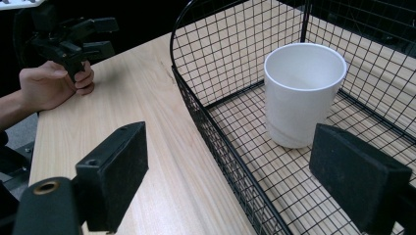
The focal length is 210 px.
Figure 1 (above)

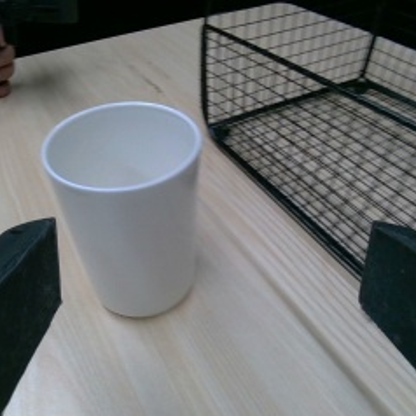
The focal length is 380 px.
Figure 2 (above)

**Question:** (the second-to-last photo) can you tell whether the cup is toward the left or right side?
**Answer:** right

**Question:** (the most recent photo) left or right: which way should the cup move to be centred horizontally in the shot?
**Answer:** right

